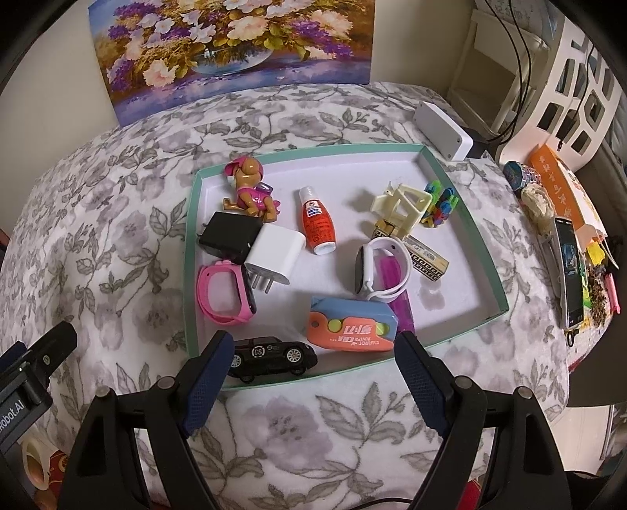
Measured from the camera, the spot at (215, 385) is 8.6cm away.
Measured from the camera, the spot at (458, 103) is 41.7cm away.
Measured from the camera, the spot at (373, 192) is 26.3cm away.
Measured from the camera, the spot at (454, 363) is 18.9cm away.
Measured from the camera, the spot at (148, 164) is 29.1cm away.
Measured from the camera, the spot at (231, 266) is 20.6cm away.
